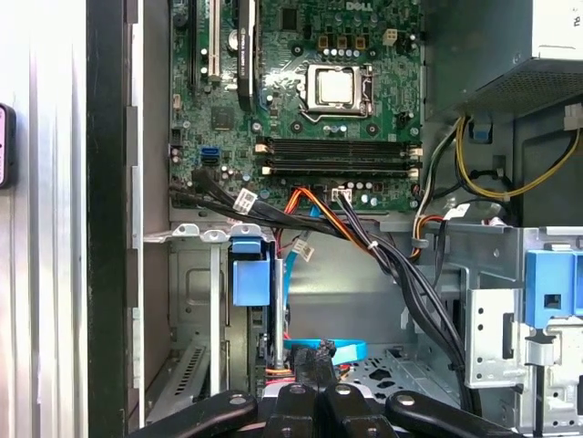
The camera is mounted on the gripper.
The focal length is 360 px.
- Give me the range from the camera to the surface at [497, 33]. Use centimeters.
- 25.5 centimeters
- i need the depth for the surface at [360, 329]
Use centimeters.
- 38.0 centimeters
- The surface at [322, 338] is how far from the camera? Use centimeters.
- 37.8 centimeters
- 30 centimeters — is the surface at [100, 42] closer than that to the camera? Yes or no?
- Yes
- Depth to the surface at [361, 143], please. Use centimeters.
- 35.1 centimeters
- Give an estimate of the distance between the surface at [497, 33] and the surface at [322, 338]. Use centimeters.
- 30.7 centimeters
